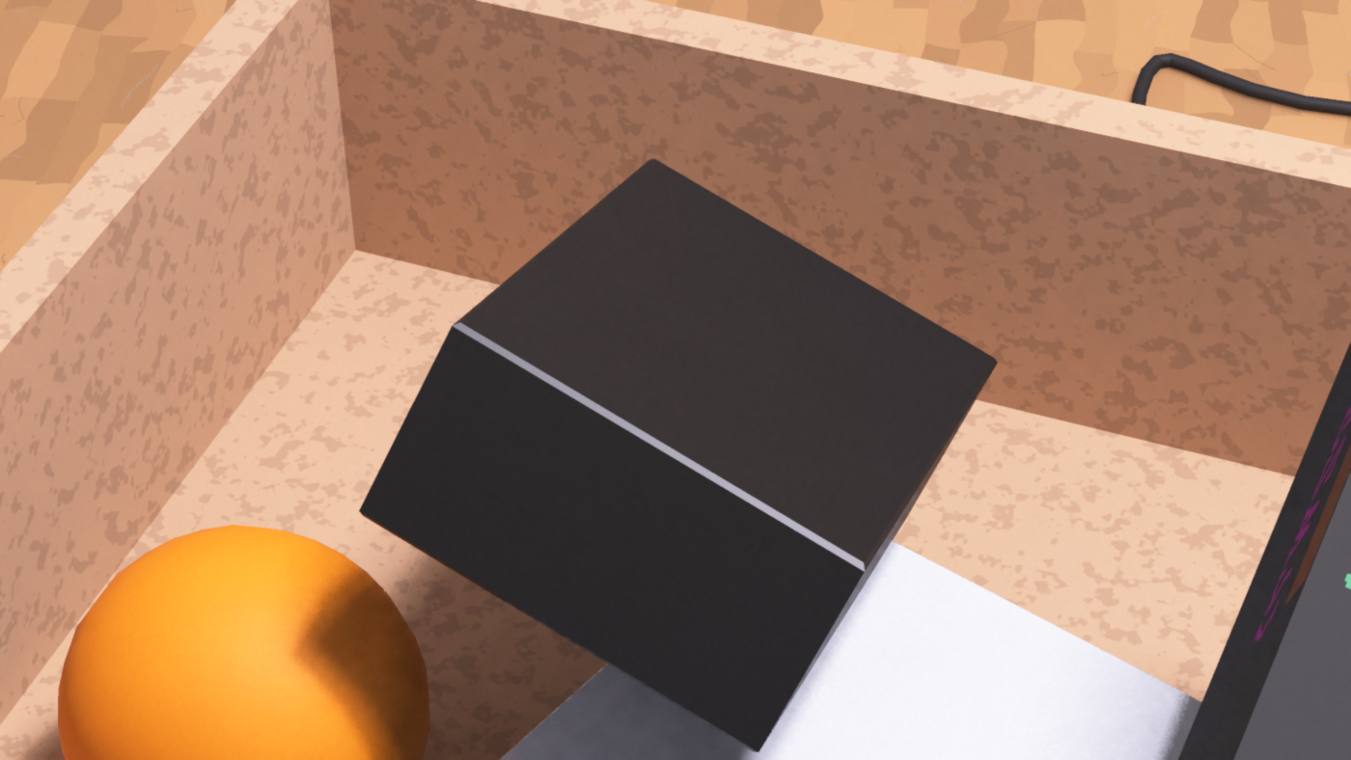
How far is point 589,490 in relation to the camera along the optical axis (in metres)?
0.49

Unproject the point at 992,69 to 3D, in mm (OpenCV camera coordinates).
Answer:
(72, -71, 753)

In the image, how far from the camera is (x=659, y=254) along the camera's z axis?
1.801 ft

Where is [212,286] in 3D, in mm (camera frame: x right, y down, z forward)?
(-90, -18, 641)

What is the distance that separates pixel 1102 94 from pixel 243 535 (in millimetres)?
274

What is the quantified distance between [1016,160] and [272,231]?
5.96 inches

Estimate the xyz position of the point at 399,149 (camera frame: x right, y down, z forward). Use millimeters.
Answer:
(-57, -47, 679)

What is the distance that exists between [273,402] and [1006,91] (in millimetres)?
162

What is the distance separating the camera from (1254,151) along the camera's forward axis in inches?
23.77

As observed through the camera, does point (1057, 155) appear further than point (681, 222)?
Yes

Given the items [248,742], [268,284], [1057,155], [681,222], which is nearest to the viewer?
[248,742]

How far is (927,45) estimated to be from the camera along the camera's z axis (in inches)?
29.93

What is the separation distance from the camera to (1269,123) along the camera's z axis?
735 mm

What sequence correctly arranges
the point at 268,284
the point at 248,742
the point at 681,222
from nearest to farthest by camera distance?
the point at 248,742 → the point at 681,222 → the point at 268,284

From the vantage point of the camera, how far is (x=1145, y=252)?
2.041 feet

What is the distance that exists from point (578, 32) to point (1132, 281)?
118 mm

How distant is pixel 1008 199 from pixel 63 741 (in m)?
0.21

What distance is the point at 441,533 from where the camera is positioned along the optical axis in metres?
0.50

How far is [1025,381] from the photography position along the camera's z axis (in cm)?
65.4

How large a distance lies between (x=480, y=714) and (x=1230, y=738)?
0.649 ft

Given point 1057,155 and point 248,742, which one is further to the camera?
point 1057,155

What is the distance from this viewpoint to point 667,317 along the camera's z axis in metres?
0.53
